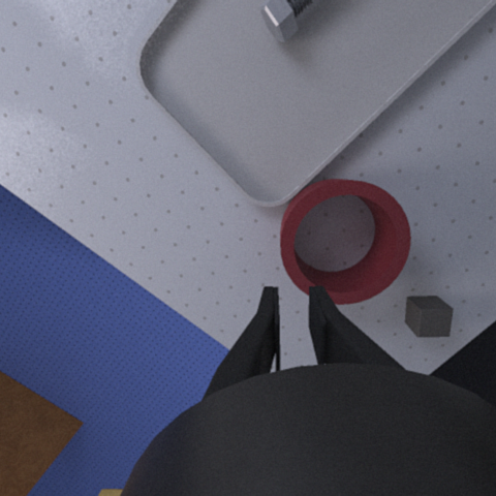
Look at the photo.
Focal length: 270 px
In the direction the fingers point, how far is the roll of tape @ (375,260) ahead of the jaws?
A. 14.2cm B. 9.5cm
B
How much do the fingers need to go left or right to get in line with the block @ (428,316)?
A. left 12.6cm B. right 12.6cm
B
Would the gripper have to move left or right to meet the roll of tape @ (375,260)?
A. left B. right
B
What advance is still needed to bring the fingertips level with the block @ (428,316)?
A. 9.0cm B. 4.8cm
A
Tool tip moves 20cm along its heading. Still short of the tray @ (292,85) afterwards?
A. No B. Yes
A
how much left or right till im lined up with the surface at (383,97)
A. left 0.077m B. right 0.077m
B
